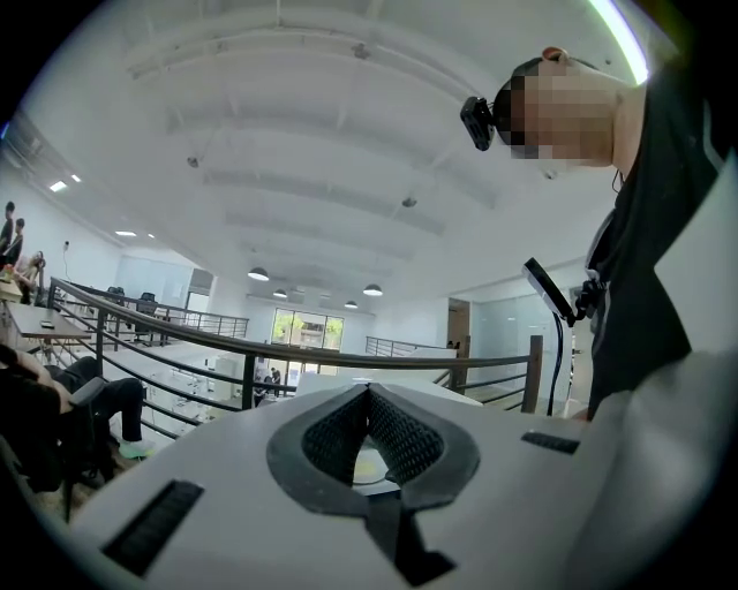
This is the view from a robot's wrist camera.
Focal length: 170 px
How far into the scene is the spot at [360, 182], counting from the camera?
~288 centimetres

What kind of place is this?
It is the upper level of a large, bright indoor space that looks like an office.

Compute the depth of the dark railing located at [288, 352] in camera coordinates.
~117 centimetres

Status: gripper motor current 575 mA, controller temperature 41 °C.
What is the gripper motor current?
The gripper motor current is 575 mA.

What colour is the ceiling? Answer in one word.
White

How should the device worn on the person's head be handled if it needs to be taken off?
Gently, with both hands.

